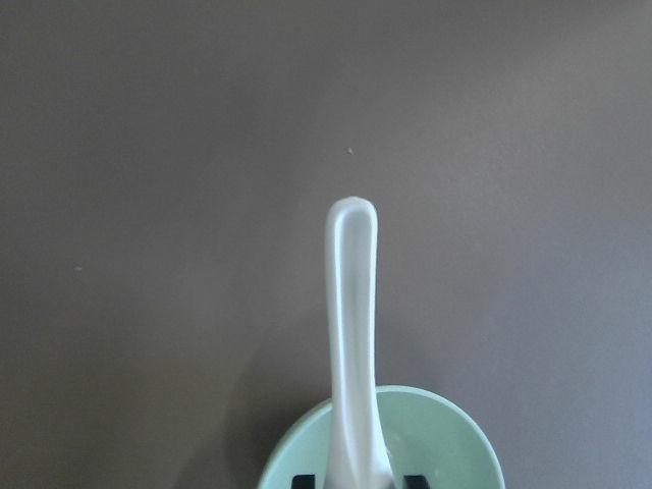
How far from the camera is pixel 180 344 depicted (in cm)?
29.3

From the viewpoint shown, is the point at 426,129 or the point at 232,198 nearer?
the point at 232,198

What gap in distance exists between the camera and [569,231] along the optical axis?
0.37 meters

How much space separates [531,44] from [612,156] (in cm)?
11.2

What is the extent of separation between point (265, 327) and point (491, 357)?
0.17 m

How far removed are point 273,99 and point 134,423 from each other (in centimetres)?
22.2

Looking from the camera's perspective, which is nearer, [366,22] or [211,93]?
[211,93]

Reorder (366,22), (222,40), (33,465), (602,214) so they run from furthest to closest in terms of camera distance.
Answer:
1. (602,214)
2. (366,22)
3. (222,40)
4. (33,465)

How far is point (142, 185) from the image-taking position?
294 mm

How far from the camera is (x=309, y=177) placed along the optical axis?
32.0 cm

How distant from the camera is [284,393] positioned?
1.002 ft

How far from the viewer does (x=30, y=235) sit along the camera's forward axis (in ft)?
0.91

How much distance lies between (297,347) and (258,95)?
0.17 m

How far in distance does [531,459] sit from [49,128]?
393 mm

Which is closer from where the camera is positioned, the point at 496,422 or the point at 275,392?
the point at 275,392

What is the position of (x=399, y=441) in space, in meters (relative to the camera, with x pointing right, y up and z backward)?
(0.048, -0.127, -0.309)

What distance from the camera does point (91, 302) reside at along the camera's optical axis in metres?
0.28

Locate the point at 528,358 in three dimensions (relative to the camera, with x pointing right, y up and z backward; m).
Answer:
(0.149, -0.082, -0.351)

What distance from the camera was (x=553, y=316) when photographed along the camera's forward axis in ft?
1.18

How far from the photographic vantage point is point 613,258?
377 millimetres

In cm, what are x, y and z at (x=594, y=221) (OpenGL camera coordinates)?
(21.2, 2.0, -37.5)

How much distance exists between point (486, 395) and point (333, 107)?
23.2cm

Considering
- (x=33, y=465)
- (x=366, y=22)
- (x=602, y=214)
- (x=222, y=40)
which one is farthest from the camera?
(x=602, y=214)
